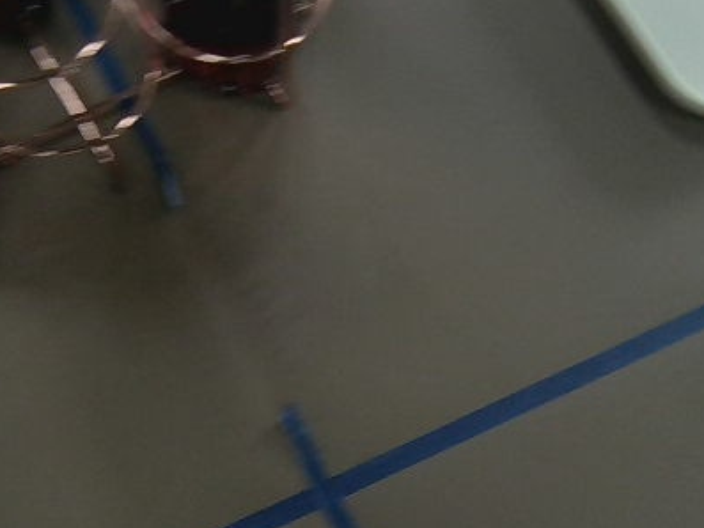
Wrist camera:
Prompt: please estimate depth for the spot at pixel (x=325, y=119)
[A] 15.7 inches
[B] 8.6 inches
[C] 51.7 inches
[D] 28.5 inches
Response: [A]

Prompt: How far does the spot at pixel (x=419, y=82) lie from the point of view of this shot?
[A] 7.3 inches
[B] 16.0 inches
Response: [B]

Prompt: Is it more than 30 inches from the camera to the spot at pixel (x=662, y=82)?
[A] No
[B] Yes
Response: [A]

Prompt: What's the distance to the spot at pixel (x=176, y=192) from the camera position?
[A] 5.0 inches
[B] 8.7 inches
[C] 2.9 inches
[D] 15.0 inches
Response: [D]

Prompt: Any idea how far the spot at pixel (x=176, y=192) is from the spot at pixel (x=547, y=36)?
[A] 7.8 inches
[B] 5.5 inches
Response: [A]

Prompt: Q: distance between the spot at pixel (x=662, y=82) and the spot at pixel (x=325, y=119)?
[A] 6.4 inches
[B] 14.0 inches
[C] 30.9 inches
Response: [A]

